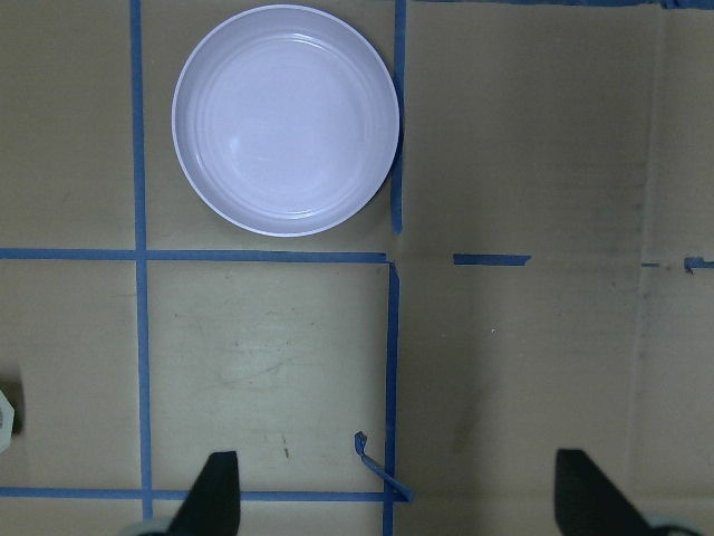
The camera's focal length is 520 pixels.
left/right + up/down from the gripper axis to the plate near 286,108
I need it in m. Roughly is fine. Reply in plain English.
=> In the gripper's frame, pointing the fingers straight at the plate near 286,108 calls for a shift of 0.08 m left and 0.17 m up.
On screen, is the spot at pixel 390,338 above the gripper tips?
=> Yes.
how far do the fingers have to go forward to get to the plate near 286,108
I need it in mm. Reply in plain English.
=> Along the gripper's pointing direction, the plate near 286,108 lies ahead of the fingertips by 332 mm.
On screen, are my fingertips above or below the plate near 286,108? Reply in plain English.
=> The fingertips appear below the plate near 286,108 in the photo.
